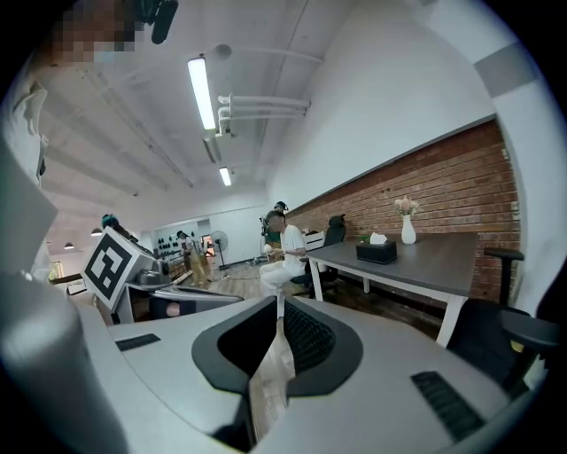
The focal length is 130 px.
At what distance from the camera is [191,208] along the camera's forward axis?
170.99 inches

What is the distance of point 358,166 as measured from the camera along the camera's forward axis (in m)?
1.22

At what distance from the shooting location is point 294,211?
11.377 feet

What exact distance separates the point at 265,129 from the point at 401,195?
2660 mm

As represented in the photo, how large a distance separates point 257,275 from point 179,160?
3655 millimetres

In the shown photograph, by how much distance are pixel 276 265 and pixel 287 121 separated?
8.829 feet

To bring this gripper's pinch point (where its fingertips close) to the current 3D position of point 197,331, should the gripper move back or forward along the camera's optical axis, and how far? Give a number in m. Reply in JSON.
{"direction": "back", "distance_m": 0.058}

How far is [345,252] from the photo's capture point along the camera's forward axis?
1.00 m

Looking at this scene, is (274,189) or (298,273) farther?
(274,189)

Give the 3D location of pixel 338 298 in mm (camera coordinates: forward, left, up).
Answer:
(1559, -735, -896)

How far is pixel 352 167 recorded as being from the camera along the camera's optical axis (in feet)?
4.27

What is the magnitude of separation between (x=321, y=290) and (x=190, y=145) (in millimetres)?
3744

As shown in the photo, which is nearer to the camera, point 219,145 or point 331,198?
point 331,198

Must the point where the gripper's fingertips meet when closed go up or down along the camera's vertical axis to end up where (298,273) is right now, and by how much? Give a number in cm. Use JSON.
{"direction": "down", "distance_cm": 45.1}

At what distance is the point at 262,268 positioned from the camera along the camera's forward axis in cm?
172.7

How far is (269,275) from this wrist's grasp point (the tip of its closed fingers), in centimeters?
144.2

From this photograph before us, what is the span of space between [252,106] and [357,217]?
2.08m

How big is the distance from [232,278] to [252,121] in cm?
365.4

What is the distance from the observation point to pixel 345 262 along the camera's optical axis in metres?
0.78

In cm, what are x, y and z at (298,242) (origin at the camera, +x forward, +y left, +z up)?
(150.4, -17.6, -14.5)

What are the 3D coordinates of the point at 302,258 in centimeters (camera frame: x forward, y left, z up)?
(136.9, -20.8, -30.0)

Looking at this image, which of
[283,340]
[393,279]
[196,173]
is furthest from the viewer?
[196,173]

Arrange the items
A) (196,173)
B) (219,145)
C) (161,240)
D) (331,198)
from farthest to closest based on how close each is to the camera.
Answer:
(161,240) → (196,173) → (219,145) → (331,198)

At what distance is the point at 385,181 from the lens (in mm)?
1080

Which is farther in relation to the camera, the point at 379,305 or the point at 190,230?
the point at 190,230

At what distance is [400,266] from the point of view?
506mm

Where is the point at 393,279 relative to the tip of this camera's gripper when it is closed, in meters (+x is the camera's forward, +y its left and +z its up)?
(0.354, -0.489, -0.164)
